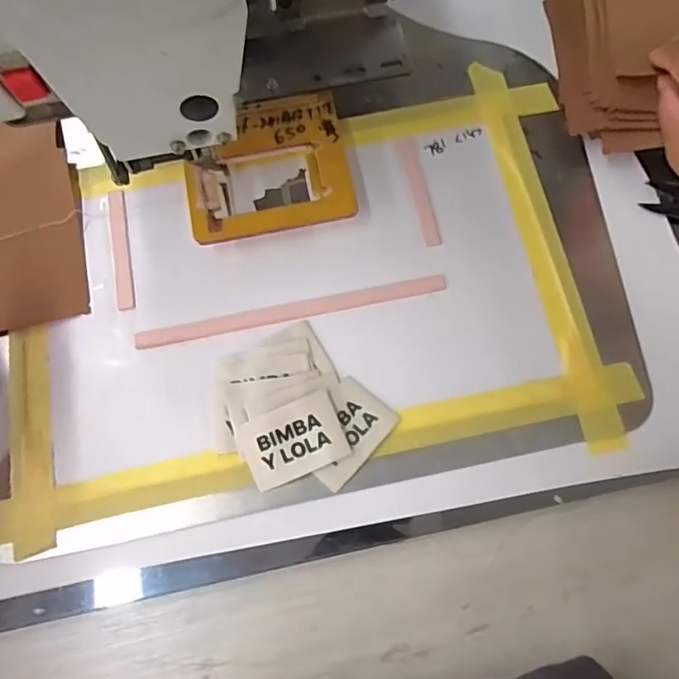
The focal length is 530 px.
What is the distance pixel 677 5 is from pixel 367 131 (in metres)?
0.216

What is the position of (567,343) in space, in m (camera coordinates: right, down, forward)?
(0.141, 0.002, 0.330)

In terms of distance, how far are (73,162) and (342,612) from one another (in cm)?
34.4

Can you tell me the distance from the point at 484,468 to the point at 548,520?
0.052 m

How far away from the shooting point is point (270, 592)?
30.9 centimetres

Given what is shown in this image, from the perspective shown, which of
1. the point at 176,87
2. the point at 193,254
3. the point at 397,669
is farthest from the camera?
the point at 193,254

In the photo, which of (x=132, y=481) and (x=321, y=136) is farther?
(x=321, y=136)

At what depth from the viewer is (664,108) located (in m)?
0.325

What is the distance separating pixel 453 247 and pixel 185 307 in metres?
0.179

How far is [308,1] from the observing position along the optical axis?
35.2cm

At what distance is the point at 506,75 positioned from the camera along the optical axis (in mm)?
390

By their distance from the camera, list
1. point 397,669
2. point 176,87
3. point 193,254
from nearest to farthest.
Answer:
point 176,87 → point 397,669 → point 193,254

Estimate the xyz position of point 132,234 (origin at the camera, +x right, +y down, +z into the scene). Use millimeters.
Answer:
(-138, -70, 355)

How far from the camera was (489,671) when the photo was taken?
0.972 ft

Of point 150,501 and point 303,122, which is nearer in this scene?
point 150,501

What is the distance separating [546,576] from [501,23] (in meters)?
0.388

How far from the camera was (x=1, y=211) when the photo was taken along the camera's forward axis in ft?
1.194

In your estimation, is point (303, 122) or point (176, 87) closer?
point (176, 87)

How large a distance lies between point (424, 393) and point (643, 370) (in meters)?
0.134

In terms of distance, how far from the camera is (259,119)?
0.354m

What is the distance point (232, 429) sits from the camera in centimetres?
31.2

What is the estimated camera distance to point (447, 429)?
0.314 m

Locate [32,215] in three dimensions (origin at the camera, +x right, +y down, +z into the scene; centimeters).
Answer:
(-21.1, -8.5, 36.6)
